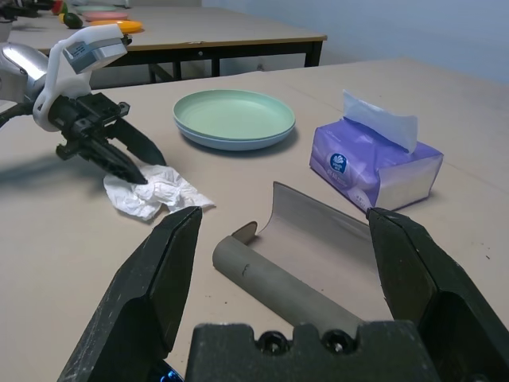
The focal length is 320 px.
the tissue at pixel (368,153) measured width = 0.139 m
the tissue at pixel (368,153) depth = 0.345 m
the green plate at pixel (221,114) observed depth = 0.523 m
